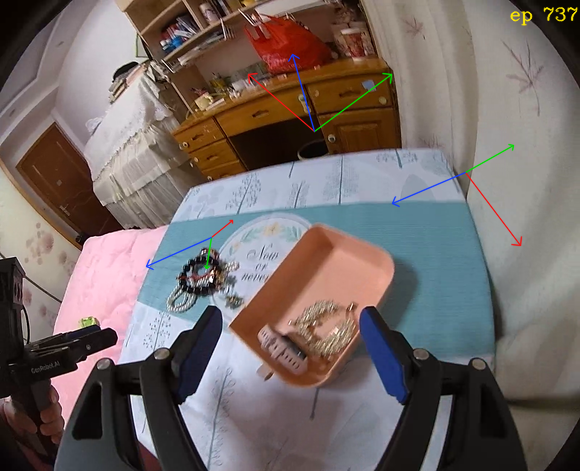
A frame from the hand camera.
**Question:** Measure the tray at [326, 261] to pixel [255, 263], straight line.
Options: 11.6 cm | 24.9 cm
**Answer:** 11.6 cm

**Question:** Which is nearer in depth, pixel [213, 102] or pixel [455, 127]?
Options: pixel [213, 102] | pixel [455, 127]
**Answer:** pixel [455, 127]

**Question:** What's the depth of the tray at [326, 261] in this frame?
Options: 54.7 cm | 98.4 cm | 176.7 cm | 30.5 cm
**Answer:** 30.5 cm

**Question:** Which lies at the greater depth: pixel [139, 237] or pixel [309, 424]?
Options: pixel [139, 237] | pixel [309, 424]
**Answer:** pixel [139, 237]

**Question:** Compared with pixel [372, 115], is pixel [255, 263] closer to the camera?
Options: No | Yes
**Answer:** Yes

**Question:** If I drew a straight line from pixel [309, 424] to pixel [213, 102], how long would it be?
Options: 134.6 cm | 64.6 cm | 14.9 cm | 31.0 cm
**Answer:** 134.6 cm

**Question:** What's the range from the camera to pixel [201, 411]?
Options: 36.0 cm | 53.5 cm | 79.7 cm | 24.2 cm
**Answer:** 24.2 cm

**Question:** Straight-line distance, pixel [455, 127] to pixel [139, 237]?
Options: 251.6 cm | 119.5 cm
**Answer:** 119.5 cm

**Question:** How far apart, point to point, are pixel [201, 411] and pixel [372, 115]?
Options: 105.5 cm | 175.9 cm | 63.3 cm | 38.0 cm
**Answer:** 105.5 cm

